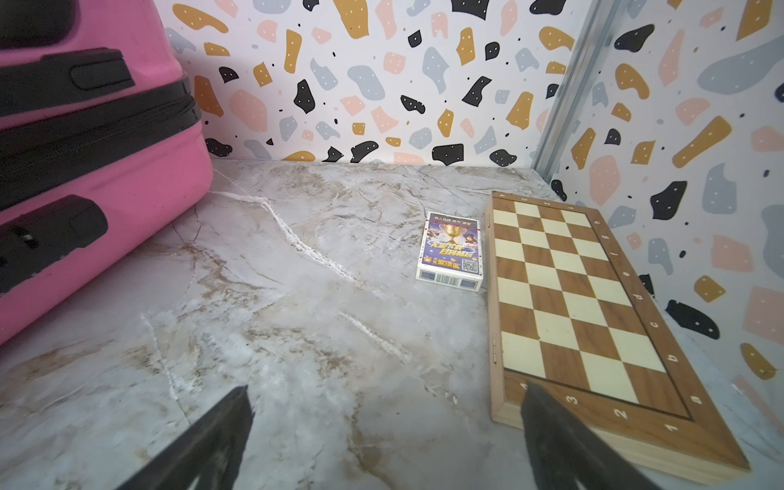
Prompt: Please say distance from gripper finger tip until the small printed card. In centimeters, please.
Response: approximately 18.5 cm

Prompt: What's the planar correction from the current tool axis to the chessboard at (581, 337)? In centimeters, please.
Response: right 13.2 cm, down 5.0 cm

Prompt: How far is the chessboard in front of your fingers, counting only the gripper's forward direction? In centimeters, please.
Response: approximately 8.0 cm

